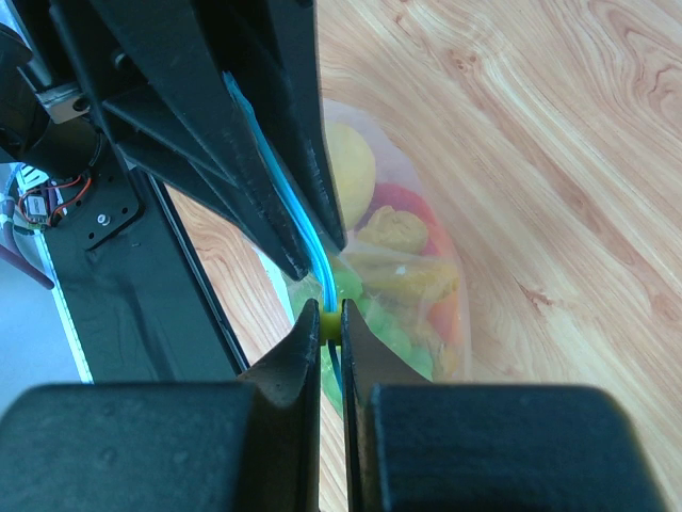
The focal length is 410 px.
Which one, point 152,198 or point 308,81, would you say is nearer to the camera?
point 308,81

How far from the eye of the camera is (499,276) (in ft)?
0.930

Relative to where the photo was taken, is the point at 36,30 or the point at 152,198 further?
the point at 152,198

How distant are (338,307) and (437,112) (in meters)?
0.242

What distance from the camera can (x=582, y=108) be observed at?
0.294m

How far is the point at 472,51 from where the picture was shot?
0.328 metres

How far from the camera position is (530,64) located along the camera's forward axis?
1.025ft

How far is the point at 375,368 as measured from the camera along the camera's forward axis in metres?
0.085

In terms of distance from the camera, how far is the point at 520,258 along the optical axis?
282 millimetres

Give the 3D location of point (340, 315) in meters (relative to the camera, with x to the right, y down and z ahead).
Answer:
(0.001, 0.019, 0.131)

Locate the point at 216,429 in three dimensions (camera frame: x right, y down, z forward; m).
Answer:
(-0.009, 0.014, 0.032)

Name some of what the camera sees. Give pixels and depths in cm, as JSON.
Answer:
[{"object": "small yellow slider", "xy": [333, 323], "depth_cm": 12.8}]

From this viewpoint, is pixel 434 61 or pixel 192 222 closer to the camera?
pixel 434 61

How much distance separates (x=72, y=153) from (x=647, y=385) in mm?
478

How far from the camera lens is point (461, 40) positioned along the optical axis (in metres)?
0.332

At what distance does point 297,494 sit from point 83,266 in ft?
1.277

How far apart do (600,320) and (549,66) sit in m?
0.190

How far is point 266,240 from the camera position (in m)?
0.128
